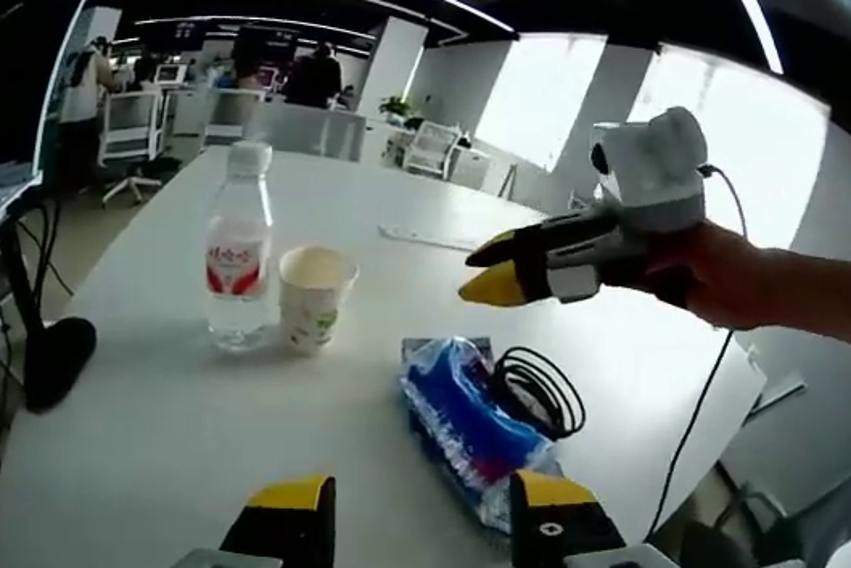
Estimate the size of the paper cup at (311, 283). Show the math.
True size ≈ 9.5 cm
Endpoints: (288, 345), (326, 247)
Size in pixels = √((326 - 288)² + (345 - 247)²) = 105 px
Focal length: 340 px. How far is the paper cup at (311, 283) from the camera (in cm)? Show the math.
Distance = focal length · true size / size in pixels = 340 · 9.5 / 105 = 30.8 cm
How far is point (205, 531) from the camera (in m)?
0.148
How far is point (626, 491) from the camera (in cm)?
28.2
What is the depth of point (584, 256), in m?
0.192
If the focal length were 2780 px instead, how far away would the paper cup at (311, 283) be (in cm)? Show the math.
Distance = focal length · true size / size in pixels = 2780 · 9.5 / 105 = 251.5 cm
